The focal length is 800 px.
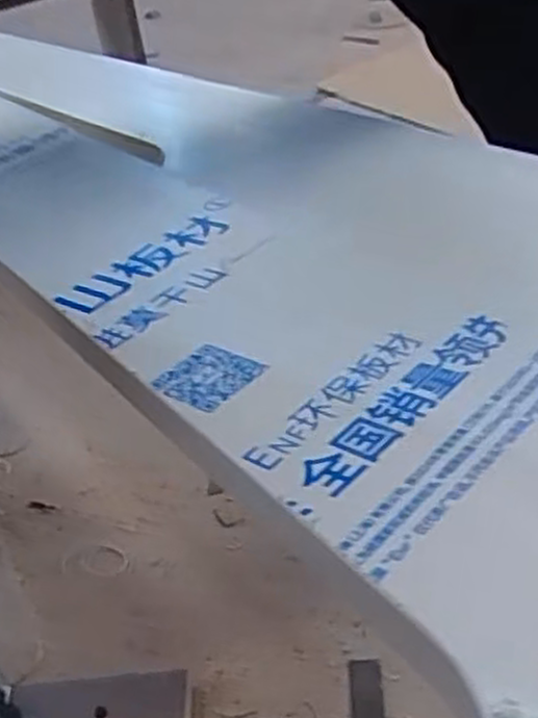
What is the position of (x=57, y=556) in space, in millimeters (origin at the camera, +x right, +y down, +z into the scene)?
(-192, 179, 696)

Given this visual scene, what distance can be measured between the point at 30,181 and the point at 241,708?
1.275 feet

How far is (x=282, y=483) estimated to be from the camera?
247 millimetres

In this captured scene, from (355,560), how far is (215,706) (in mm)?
390

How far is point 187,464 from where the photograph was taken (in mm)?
799

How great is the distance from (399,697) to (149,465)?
0.373 metres

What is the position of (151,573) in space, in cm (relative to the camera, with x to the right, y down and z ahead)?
(-10.3, 18.8, 67.1)

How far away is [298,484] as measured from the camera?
0.805ft

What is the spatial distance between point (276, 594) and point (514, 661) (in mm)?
468

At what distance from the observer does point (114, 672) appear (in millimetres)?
574

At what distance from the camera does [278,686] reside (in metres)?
0.555

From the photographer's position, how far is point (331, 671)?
0.562m

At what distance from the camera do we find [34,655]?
1.972 feet

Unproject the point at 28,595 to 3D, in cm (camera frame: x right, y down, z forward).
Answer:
(-21.0, 20.6, 66.1)

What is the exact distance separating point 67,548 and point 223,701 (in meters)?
0.228

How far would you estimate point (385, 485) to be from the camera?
0.787 feet

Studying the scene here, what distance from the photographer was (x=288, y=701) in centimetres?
54.3
